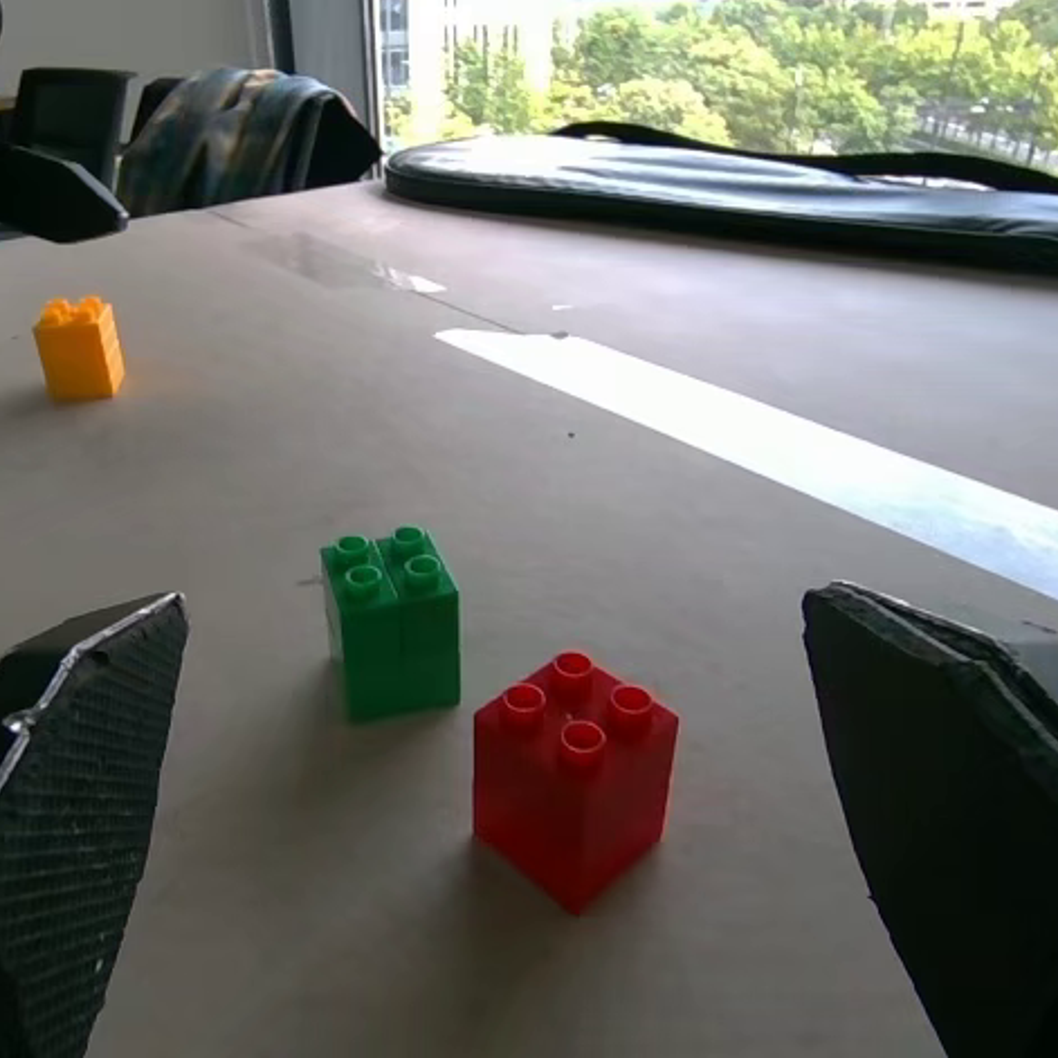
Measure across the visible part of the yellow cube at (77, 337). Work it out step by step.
Physical size ≈ 4.6 cm
Opposite edges: (69, 301), (91, 400)
Size in the image = √((91 - 69)² + (400 - 301)²) = 101 px
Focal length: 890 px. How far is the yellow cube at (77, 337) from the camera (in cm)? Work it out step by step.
Depth = focal length · physical size / size in the image = 890 · 4.6 / 101 = 40.5 cm
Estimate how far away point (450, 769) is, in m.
0.217
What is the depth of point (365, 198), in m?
0.812
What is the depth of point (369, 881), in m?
0.190
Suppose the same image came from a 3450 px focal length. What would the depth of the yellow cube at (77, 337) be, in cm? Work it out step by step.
Depth = focal length · physical size / size in the image = 3450 · 4.6 / 101 = 157.1 cm
